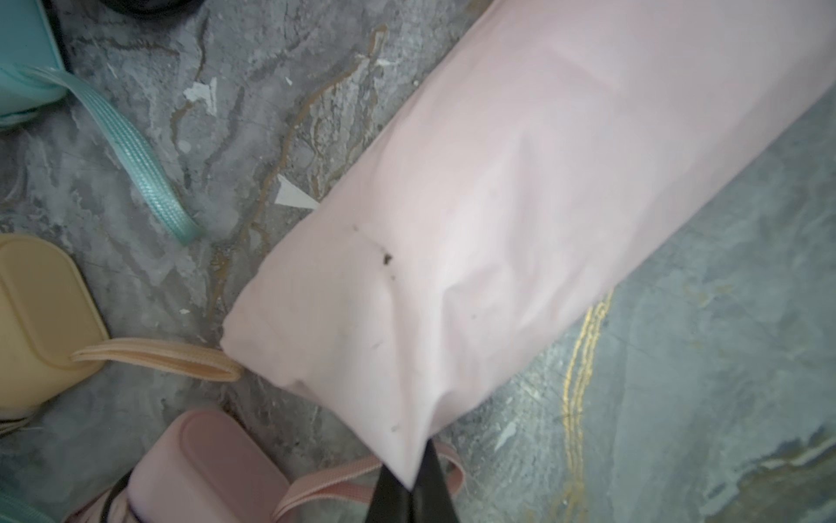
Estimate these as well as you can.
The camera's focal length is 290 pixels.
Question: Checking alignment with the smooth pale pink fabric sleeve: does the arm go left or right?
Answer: right

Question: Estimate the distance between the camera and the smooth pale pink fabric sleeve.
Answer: approximately 0.07m

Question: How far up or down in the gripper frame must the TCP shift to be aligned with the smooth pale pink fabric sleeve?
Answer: up: 0.09m

